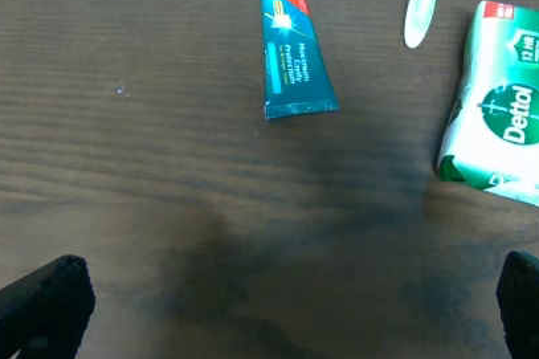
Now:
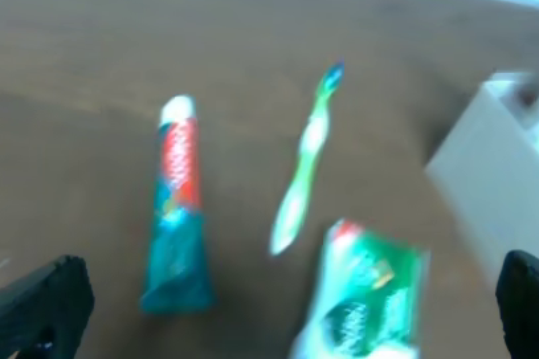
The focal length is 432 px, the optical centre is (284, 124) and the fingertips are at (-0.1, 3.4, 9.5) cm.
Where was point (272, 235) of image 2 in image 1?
[405, 25]
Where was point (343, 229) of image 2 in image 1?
[493, 7]
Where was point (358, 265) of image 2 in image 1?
[516, 47]
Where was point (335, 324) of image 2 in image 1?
[493, 112]
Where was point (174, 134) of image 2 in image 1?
out of view
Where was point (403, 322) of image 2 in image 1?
out of view
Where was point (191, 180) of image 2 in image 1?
out of view
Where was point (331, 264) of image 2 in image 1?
[481, 48]
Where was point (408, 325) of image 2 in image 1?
out of view
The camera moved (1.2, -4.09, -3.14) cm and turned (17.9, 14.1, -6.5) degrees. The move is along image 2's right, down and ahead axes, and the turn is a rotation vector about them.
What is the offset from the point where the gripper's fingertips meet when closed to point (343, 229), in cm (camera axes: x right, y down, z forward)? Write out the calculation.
Same point in image 1: (493, 7)
Lens distortion: small
With the camera's turn undone = (493, 7) rotated by (-17.9, -14.1, 6.5) degrees = (373, 165)
Disparity in y = 165 − 229 = -64 px
Pixels from centre = 165 − 124 = 41 px
Depth = (focal length × move down − pixels from centre × move ahead) / disparity = (432 × (-4.09) − 41 × (-3.14)) / (-64) = (-1766.88 − (-128.74)) / (-64) = -1638.14 / (-64) = 25.6 cm
Right of the camera = (x − centre x) × depth / focal length = (343 − 284) × 25.6 / 432 = 3.5 cm
Down from the camera = (y − centre y) × depth / focal length = (229 − 124) × 25.6 / 432 = 6.2 cm
Offset = (right, down, depth) − fingertips = (3.5, 6.2, 25.6) − (-0.1, 3.4, 9.5) = (3.6, 2.8, 16.1) cm
Between the fingers? no
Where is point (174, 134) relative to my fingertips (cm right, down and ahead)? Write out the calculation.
Same point in image 1: out of view, so can't triangulate
Estimated depth ≈ 28.3 cm
Right of the camera = (x − centre x) × depth / focal length = (174 − 284) × 28.3 / 432 = -7.2 cm
Down from the camera = (y − centre y) × depth / focal length = (134 − 124) × 28.3 / 432 = 0.7 cm
Offset = (right, down, depth) − fingertips = (-7.2, 0.7, 28.3) − (-0.1, 3.4, 9.5) = (-7.1, -2.7, 18.8) cm
Between the fingers? no
